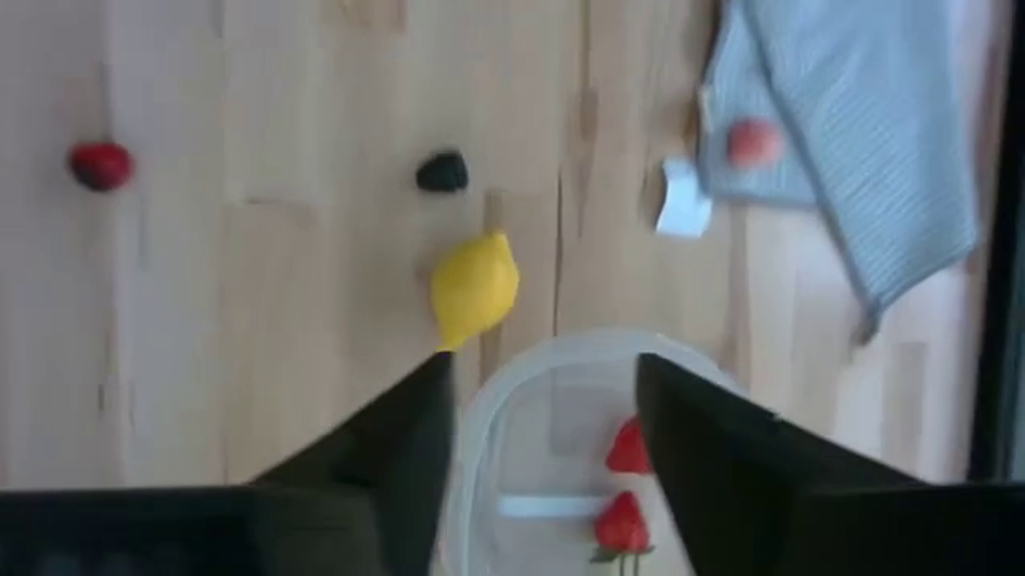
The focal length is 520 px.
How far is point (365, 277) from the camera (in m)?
0.278
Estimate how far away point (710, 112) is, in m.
0.322
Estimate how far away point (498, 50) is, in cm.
28.9
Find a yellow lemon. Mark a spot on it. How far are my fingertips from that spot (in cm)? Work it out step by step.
Where the fingertips would meet: at (558, 374), depth ~ 10.9 cm
Yellow lemon: at (474, 280), depth ~ 25.5 cm
Ahead = object depth - fingertip depth = 25.5 - 10.9 = 14.6 cm
Right of the fingertips ~ -2.7 cm
Down from the fingertips ~ -2.1 cm
Straight-line distance = sqrt(ahead**2 + right**2 + down**2) = sqrt(14.6**2 + (-2.7)**2 + (-2.1)**2) = 15.0 cm
